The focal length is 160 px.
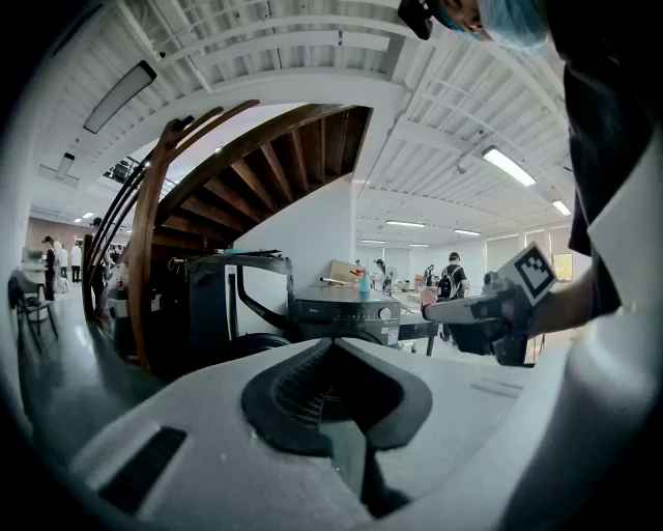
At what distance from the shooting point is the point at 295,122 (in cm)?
95.4

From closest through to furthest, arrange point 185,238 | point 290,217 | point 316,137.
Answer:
1. point 316,137
2. point 185,238
3. point 290,217

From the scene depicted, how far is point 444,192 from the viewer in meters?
2.691

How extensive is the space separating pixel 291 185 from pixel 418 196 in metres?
2.677

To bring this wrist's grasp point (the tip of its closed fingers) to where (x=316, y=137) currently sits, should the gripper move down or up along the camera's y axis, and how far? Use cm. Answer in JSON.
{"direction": "up", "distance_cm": 125.1}

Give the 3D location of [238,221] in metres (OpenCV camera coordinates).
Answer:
(-1.256, -0.541, 1.921)

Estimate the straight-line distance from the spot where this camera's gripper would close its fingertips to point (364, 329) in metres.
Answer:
0.779

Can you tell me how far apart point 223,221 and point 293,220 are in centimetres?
95.2

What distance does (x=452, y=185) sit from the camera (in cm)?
237.7

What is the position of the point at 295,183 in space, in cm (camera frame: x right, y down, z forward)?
(-46.7, -103.6, 192.3)

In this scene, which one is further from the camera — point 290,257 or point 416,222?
point 416,222

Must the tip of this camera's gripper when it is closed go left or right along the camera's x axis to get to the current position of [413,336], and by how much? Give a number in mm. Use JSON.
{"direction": "right", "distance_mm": 730}

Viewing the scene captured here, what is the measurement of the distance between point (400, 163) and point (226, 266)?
103.03 inches

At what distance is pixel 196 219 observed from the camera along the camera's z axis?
1359mm

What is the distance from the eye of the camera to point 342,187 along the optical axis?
7.609ft

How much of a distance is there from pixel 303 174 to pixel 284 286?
4.560 ft

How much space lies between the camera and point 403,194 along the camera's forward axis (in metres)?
3.023

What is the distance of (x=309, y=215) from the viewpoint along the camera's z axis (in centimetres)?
223.7

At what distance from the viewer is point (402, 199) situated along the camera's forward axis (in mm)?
3239

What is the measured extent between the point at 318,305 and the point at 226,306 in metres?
0.587

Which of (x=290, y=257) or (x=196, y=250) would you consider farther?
(x=290, y=257)

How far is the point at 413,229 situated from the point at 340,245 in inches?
149.00

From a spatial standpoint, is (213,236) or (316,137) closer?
(316,137)

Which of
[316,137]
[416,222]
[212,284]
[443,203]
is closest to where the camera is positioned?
[212,284]

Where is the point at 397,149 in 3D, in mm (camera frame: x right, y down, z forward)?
(915, -1538, 1799)

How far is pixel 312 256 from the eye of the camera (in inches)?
88.93

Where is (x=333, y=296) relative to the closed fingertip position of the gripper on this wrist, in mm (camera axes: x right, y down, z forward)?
(5, 163, 840)
